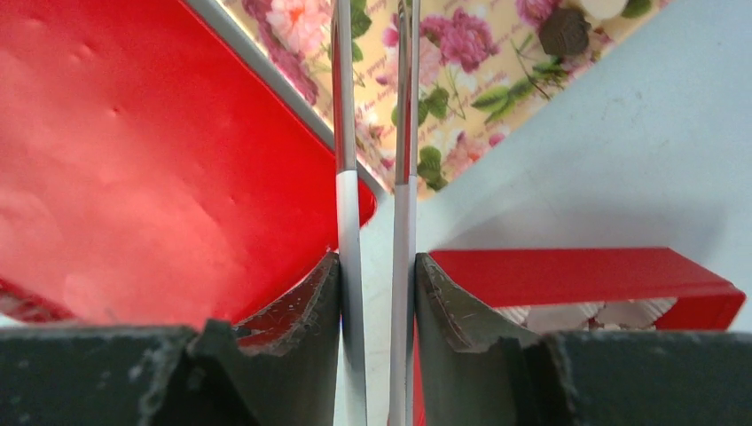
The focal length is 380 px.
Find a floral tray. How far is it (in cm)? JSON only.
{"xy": [492, 77], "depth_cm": 23.2}
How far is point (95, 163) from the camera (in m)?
0.20
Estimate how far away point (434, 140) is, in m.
0.24
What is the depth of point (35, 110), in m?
0.18
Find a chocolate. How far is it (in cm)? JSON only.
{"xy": [565, 40], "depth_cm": 21.9}
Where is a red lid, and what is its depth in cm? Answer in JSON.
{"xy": [168, 213], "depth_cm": 22.2}
